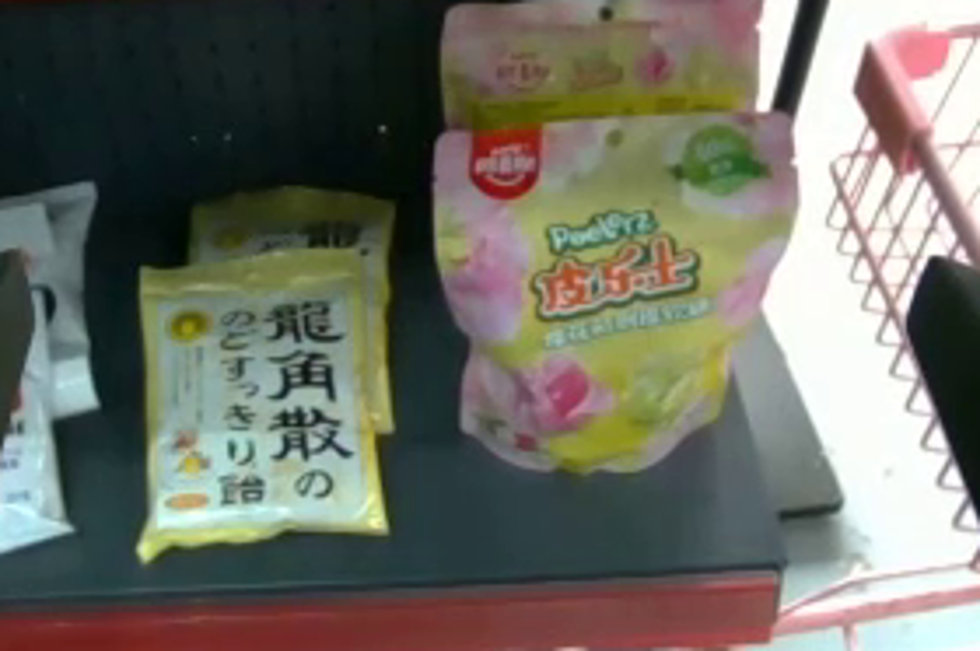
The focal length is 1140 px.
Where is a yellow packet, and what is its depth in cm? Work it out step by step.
Pixel: (253, 320)
Edges: (149, 413), (362, 392)
Span in the image = sqrt((362 - 149)**2 + (413 - 392)**2) = 214 px
True span ~ 12.1 cm
Depth = focal length * true span / span in the image = 1140 * 12.1 / 214 = 64.5 cm
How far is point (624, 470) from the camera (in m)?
0.65
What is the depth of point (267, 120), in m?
0.74
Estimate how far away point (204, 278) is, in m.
0.69
